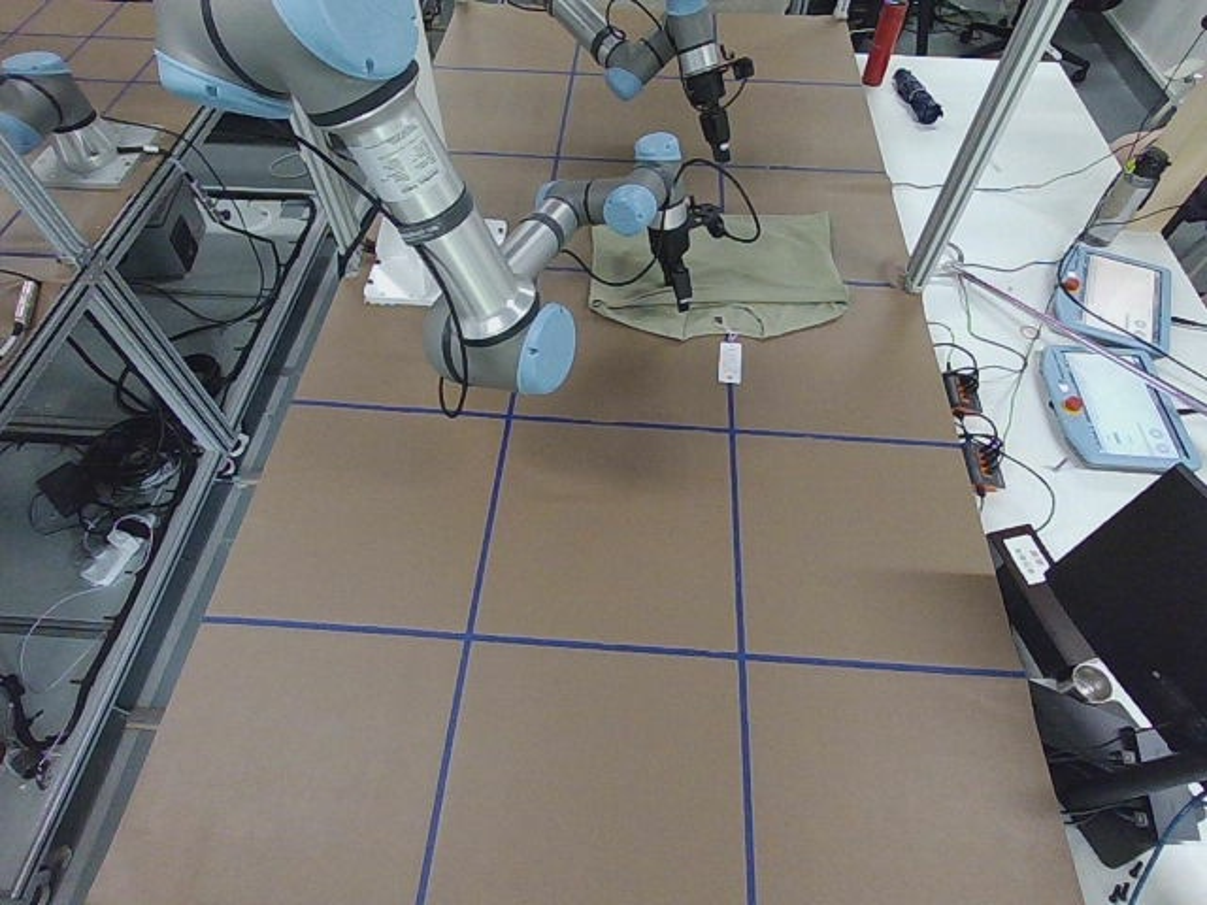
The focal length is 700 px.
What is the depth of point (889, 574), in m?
1.080
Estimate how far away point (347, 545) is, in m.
1.104
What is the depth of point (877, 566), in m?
1.086
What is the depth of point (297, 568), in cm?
108.3
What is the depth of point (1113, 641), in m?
0.936
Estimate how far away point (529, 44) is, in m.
2.049
